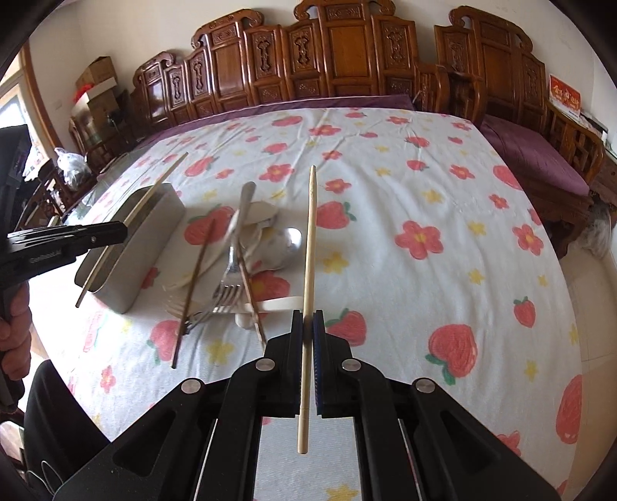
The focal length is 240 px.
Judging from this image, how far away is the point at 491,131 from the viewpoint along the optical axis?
56.3cm

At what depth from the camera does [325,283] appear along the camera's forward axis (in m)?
0.23

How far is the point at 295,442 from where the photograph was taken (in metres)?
0.14

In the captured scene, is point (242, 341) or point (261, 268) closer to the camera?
point (242, 341)

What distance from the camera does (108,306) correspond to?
0.22 m

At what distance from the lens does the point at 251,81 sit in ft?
3.47

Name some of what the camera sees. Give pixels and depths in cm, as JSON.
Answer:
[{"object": "tray", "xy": [154, 239], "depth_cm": 28.2}]

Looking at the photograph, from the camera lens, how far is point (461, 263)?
0.21m

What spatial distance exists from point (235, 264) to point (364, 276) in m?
0.13

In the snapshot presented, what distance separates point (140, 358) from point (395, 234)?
318 mm

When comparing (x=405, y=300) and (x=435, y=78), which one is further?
(x=435, y=78)

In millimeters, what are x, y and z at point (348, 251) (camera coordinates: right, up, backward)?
(43, 9, -246)

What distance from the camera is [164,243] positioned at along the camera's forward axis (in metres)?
0.30

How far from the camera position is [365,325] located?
0.636 ft

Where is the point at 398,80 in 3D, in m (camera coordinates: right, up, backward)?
(0.454, 0.894, -0.866)

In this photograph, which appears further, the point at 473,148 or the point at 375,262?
the point at 473,148

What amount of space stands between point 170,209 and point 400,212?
12.62 inches

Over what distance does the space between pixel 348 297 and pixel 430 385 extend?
0.488 feet
